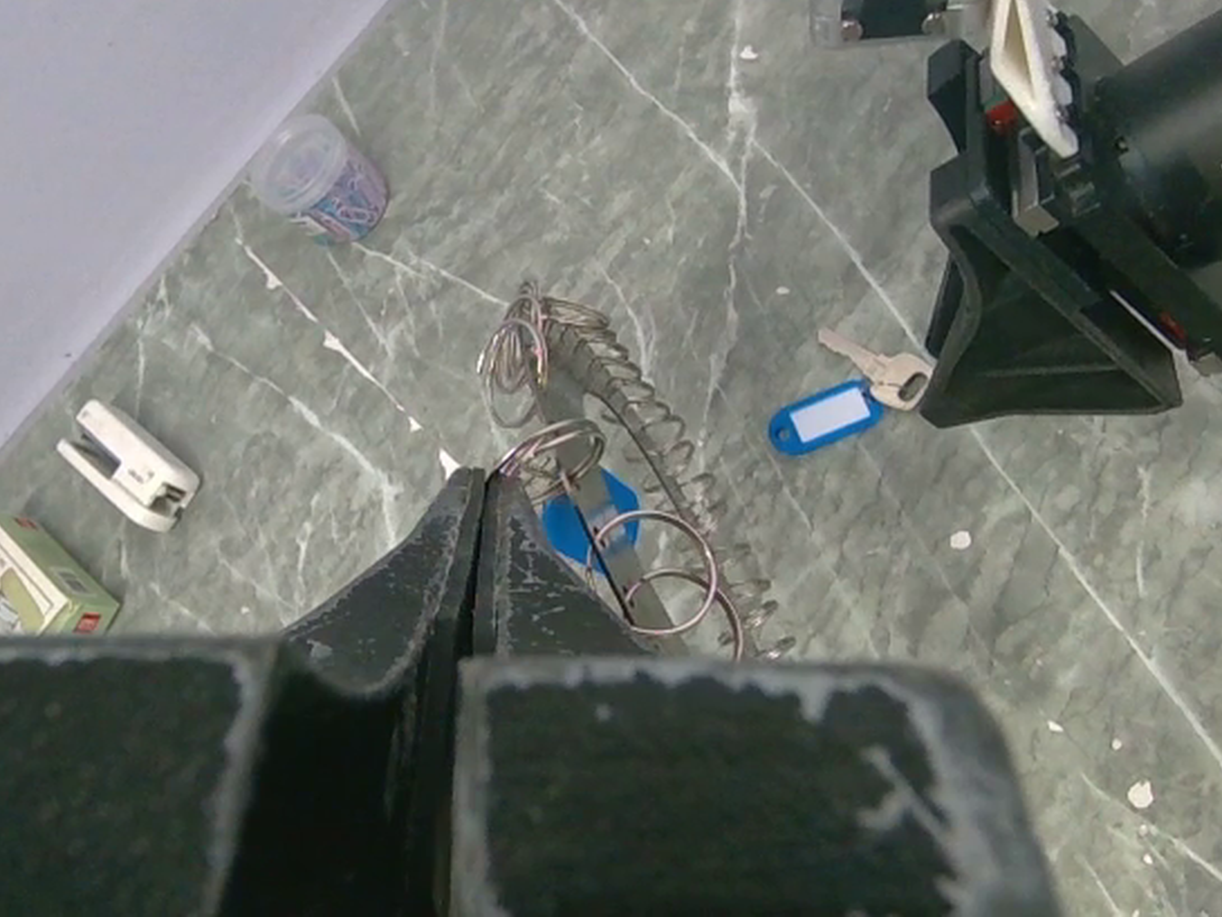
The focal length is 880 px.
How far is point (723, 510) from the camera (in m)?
0.37
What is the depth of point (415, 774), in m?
0.06
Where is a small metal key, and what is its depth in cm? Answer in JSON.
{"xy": [900, 377], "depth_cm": 35.9}
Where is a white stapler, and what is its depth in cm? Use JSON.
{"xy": [117, 456], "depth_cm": 50.8}
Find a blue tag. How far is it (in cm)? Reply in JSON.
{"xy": [835, 413], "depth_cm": 36.4}
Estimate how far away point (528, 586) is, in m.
0.09
